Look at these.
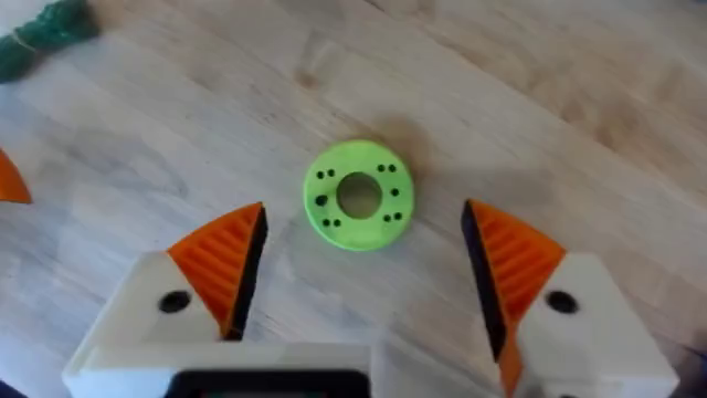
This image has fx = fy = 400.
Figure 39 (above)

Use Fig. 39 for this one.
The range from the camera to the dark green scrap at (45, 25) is 326 millimetres.
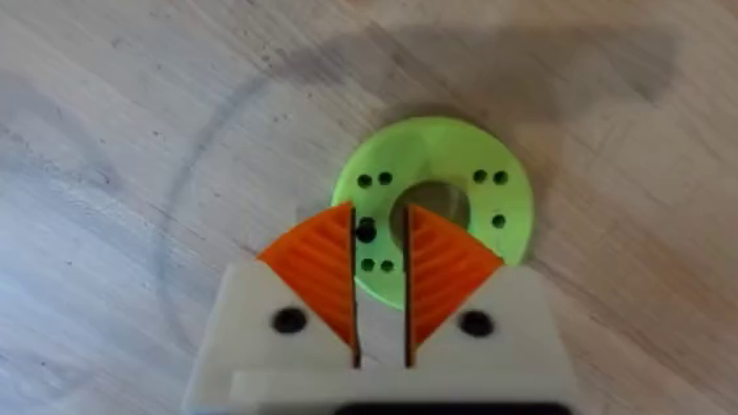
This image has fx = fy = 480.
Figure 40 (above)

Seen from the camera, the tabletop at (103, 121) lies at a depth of 216 millimetres.
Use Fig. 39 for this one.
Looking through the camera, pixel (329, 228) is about 321 millimetres away.
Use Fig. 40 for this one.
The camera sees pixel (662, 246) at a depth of 227 millimetres.
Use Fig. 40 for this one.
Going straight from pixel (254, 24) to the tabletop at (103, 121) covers 82 millimetres.
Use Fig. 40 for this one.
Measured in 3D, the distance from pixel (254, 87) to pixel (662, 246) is 203 millimetres.
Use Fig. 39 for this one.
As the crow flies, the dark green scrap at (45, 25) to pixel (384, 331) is 373 millimetres.
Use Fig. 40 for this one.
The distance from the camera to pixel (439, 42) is 204 millimetres.
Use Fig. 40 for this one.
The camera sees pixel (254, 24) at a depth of 203 millimetres.
